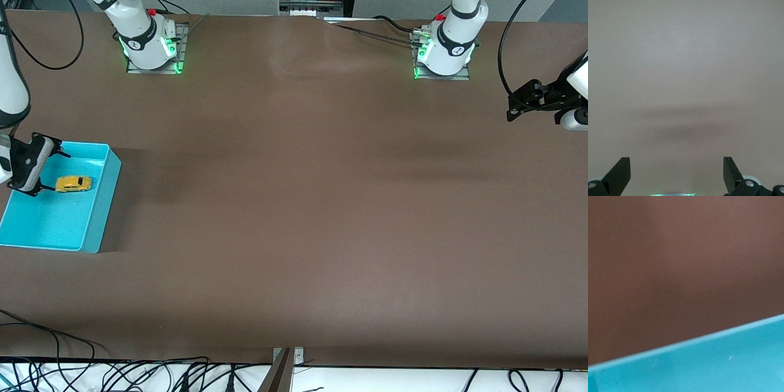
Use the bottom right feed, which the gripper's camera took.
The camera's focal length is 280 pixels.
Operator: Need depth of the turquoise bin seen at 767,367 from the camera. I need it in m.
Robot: 0.327m
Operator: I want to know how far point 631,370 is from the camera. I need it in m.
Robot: 0.344m
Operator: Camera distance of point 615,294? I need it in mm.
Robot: 354mm
